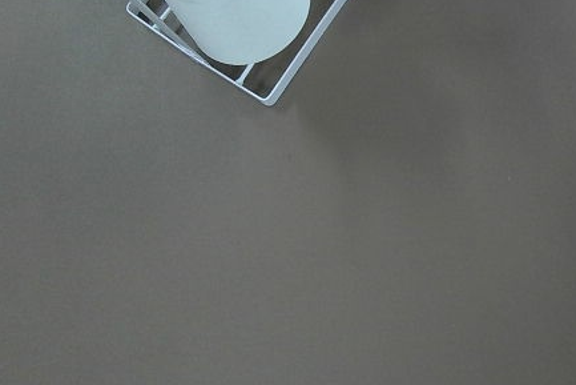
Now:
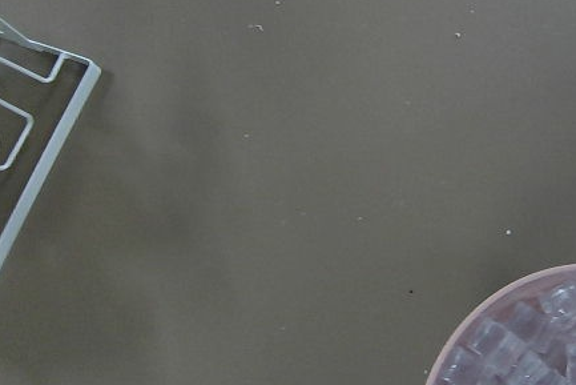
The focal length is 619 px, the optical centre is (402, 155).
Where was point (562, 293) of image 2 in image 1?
out of view
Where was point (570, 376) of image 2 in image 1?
out of view
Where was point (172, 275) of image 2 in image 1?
[484, 85]
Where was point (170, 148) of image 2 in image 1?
out of view
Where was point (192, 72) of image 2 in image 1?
out of view
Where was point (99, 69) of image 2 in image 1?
out of view
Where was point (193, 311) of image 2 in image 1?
[500, 124]
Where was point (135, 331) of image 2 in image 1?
[440, 128]
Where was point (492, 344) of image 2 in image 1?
out of view
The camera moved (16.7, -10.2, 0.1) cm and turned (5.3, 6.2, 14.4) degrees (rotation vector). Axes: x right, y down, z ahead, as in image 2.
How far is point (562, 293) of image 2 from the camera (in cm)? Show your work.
In image 1: out of view, so can't triangulate
Depth by eye ~ 36.7 cm
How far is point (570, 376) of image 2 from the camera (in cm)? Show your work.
In image 1: out of view, so can't triangulate
Depth by eye ~ 37.7 cm
